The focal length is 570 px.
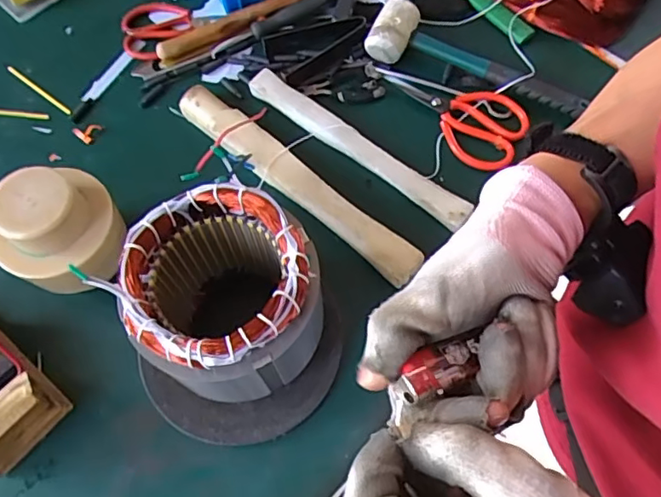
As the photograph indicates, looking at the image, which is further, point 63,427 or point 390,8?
point 390,8

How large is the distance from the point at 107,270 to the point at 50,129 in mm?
206

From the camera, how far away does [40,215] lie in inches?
19.21

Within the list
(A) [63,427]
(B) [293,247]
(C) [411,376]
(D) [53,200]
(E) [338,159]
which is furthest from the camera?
(E) [338,159]

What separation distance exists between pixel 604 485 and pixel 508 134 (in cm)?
43.6

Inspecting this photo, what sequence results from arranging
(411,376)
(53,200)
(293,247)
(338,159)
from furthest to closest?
(338,159) > (53,200) > (293,247) > (411,376)

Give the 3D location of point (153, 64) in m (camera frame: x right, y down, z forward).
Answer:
(-0.213, -0.222, 0.686)

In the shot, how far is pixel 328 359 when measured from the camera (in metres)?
0.550

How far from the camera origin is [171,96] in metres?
0.670

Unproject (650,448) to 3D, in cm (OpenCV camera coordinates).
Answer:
(15.8, 9.9, 28.0)

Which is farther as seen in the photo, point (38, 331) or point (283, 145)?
point (283, 145)

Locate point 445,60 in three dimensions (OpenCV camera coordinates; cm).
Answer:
(14.0, -22.7, 68.3)

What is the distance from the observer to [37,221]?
0.486 meters

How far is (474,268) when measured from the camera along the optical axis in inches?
9.85

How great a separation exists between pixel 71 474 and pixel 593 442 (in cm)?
45.1

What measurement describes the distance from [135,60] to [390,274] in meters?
0.403

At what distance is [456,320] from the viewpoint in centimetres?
24.8

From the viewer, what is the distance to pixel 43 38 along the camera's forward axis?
2.258 ft

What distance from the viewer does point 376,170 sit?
2.061 feet

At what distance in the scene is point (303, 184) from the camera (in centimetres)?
61.2

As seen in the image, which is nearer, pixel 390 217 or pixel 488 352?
pixel 488 352

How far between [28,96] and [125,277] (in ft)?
1.182

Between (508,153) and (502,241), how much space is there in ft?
1.370
